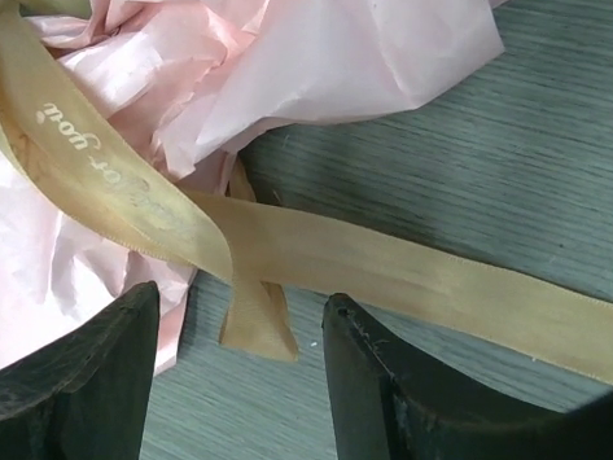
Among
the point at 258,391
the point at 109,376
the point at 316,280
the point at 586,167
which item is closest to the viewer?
the point at 109,376

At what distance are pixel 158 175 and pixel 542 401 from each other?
14.8cm

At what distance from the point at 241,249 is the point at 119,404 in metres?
0.094

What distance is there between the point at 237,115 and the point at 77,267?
8.7cm

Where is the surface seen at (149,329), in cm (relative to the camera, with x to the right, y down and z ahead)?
(-3.8, 2.4, 13.1)

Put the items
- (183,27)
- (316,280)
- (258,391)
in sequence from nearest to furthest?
1. (183,27)
2. (316,280)
3. (258,391)

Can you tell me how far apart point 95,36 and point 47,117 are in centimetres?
2.9

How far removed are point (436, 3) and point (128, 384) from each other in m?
0.101

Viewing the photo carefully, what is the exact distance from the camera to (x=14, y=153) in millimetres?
166

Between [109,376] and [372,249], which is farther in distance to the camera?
[372,249]

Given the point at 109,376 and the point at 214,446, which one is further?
the point at 214,446

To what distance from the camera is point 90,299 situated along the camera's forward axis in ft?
0.608

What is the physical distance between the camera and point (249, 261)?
19.1 cm

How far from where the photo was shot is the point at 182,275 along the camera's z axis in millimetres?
194

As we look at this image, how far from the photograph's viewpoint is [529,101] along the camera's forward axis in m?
0.181

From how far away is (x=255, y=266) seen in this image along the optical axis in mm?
193

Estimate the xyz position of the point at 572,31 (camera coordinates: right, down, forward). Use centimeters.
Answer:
(7.8, -5.9, 17.4)

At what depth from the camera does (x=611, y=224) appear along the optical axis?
181mm

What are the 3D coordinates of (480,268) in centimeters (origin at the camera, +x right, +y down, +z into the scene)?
(5.7, 1.3, 19.3)

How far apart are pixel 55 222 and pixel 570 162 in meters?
0.166

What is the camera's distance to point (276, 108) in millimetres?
131

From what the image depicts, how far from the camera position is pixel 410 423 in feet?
0.237

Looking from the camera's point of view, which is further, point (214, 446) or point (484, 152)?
point (214, 446)
